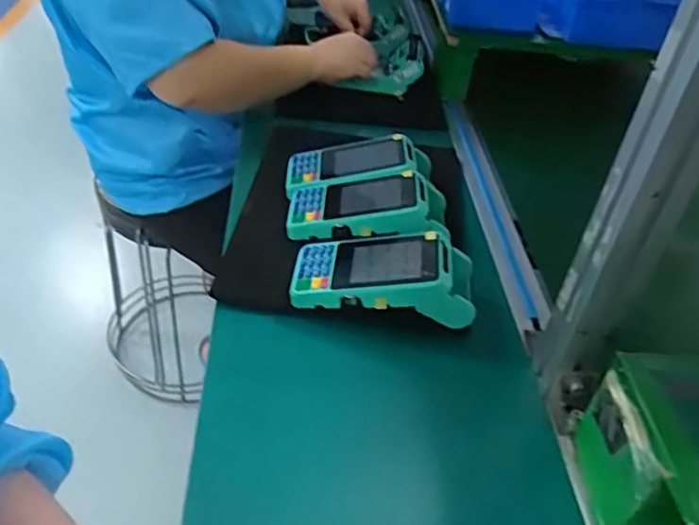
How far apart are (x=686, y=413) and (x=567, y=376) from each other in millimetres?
126

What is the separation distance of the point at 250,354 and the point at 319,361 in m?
0.06

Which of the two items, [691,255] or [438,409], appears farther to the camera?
[691,255]

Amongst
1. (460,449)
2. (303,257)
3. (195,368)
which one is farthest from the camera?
(195,368)

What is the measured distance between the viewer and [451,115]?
0.93m

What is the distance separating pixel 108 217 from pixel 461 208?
0.64 meters

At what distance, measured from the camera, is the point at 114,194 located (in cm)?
98.6

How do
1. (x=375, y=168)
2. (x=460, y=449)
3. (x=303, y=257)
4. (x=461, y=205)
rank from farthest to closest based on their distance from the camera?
(x=461, y=205)
(x=375, y=168)
(x=303, y=257)
(x=460, y=449)

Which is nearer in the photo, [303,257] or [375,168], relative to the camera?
[303,257]

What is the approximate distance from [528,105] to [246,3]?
51.4 centimetres

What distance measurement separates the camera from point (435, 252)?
0.60 m

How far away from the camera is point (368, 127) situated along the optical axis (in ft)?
2.81

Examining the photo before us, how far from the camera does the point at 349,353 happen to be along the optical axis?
0.59m

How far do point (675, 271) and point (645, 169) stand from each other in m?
0.71

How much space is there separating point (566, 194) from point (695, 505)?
3.172ft

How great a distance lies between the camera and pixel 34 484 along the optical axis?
0.40 metres

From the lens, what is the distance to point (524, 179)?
1.31m

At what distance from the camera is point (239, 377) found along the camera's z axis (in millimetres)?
581

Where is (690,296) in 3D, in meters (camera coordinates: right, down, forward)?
(0.549, 0.054, 1.016)

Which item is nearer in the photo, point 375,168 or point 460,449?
point 460,449

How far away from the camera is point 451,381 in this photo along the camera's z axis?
1.878ft

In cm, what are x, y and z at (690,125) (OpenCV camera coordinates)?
(19.9, -8.0, 36.9)

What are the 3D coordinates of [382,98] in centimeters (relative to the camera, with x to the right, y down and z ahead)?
(4.8, -23.9, 92.0)
